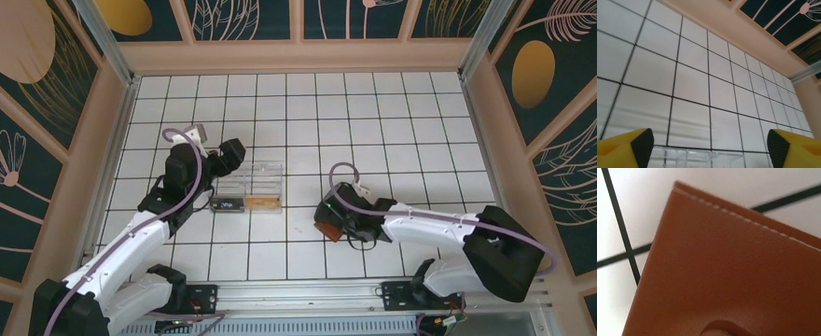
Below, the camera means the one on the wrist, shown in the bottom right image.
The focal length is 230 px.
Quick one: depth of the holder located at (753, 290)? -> 7.6 cm
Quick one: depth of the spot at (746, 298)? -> 7.7 cm
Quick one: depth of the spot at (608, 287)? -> 12.5 cm
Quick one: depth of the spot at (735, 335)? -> 7.9 cm
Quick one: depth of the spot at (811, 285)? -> 7.0 cm
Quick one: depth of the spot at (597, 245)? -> 12.5 cm
